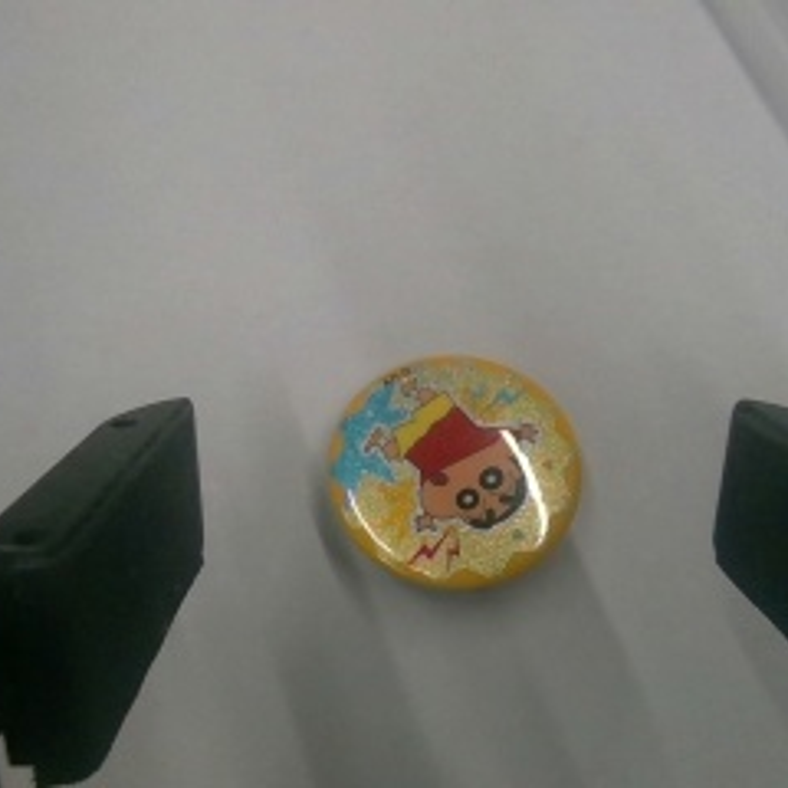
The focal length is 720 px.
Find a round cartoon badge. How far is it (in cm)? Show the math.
Position in the image: (454, 444)
Edge pixels: (333, 474), (579, 474)
Apparent size = 579 - 333 = 246 px
Real size ≈ 4.2 cm
Distance from the camera = focal length * real size / apparent size = 720 * 4.2 / 246 = 12.3 cm
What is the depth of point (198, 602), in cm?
12.4
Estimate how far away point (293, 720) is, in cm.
11.9
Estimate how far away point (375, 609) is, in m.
0.124
